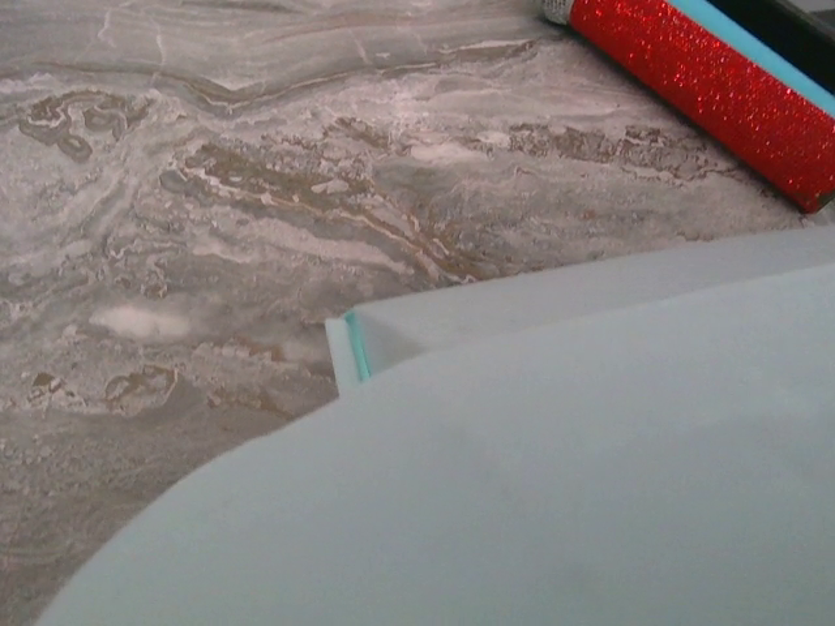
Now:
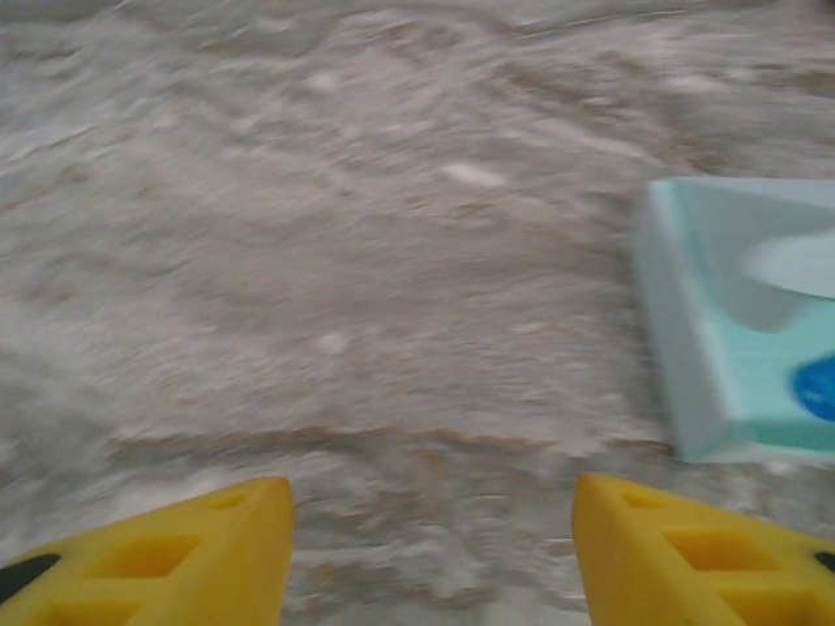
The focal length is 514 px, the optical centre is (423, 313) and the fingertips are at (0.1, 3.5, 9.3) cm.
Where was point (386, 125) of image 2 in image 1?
[15, 256]
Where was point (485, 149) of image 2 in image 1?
[167, 278]
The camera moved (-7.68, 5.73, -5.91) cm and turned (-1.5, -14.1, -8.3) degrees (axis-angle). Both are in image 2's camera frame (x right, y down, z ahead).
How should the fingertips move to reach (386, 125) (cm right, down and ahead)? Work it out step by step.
In image 1: (15, 256)
Lens distortion: small
With the camera's turn undone = (15, 256) rotated by (1.5, 14.1, 8.3) degrees = (200, 209)
Disparity in x = 200 - 386 = -186 px
Pixels from centre = 200 - 423 = -223 px
Depth = (focal length * move right - pixels from centre * move ahead) / disparity = (514 * (-7.68) - (-223) * (-5.91)) / (-186) = (-3947.52 - 1317.93) / (-186) = -5265.45 / (-186) = 28.3 cm
Right of the camera = (x - centre x) * depth / focal length = (386 - 423) * 28.3 / 514 = -2.0 cm
Down from the camera = (y - centre y) * depth / focal length = (125 - 313) * 28.3 / 514 = -10.4 cm
From the fingertips = (right, down, depth) - fingertips = (-2.0, -10.4, 28.3) - (0.1, 3.5, 9.3) = (-2.1, -13.9, 19.0) cm
Would closing now pinch that exact spot? no
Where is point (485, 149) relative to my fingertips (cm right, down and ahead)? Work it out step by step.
In image 1: (167, 278)
Lens distortion: small
With the camera's turn undone = (167, 278) rotated by (1.5, 14.1, 8.3) degrees = (317, 243)
Disparity in x = 317 - 485 = -168 px
Pixels from centre = 317 - 423 = -106 px
Depth = (focal length * move right - pixels from centre * move ahead) / disparity = (514 * (-7.68) - (-106) * (-5.91)) / (-168) = (-3947.52 - 626.46) / (-168) = -4573.98 / (-168) = 27.2 cm
Right of the camera = (x - centre x) * depth / focal length = (485 - 423) * 27.2 / 514 = 3.3 cm
Down from the camera = (y - centre y) * depth / focal length = (149 - 313) * 27.2 / 514 = -8.7 cm
From the fingertips = (right, down, depth) - fingertips = (3.3, -8.7, 27.2) - (0.1, 3.5, 9.3) = (3.2, -12.2, 17.9) cm
Would closing now pinch that exact spot? no
